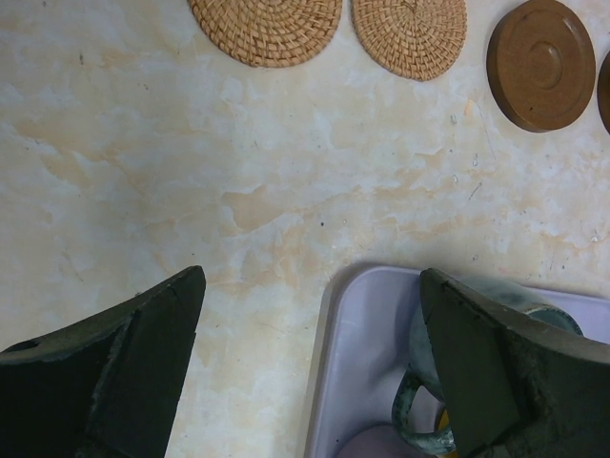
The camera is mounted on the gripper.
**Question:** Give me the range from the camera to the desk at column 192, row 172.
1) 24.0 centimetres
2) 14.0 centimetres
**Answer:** 1)

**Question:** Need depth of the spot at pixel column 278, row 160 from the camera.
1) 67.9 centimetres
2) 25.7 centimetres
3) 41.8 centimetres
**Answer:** 2)

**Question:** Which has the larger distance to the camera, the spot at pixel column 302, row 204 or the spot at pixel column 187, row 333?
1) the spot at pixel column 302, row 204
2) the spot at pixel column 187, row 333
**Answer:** 1)

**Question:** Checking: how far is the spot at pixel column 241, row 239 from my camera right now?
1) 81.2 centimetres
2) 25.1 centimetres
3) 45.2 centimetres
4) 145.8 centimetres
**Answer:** 2)

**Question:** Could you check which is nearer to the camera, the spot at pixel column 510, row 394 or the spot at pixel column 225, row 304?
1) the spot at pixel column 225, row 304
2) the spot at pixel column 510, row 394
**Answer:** 2)

